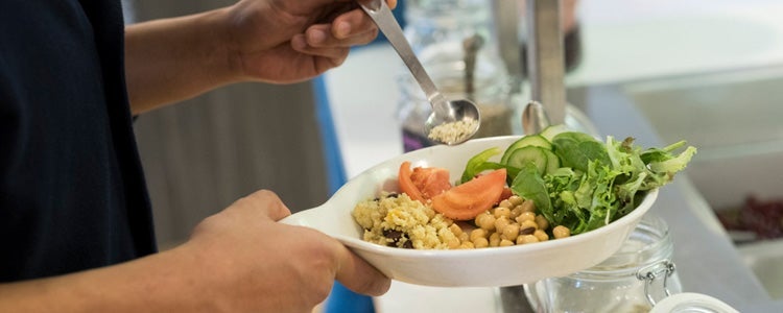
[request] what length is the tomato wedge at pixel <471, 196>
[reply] 2.4 in.
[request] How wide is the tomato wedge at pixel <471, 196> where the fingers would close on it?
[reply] 1.1 in.
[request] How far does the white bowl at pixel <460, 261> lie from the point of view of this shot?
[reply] 42.0 in.
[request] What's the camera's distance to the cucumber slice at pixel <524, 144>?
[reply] 47.2 in.
